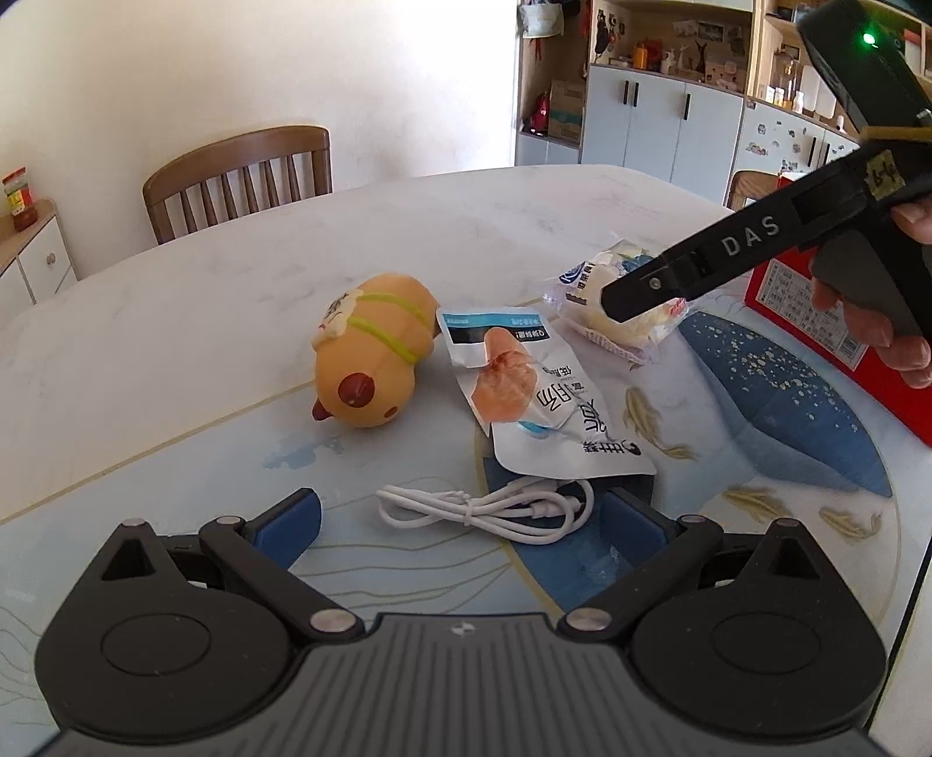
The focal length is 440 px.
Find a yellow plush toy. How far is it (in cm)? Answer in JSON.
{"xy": [373, 356], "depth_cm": 16.5}
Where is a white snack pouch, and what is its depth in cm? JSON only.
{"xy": [542, 396], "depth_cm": 18.0}
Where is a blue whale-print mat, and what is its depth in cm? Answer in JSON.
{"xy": [775, 420], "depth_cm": 19.4}
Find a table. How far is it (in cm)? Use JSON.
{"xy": [175, 326], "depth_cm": 24.9}
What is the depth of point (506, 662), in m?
0.050
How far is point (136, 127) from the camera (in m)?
0.626
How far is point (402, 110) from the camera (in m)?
0.982
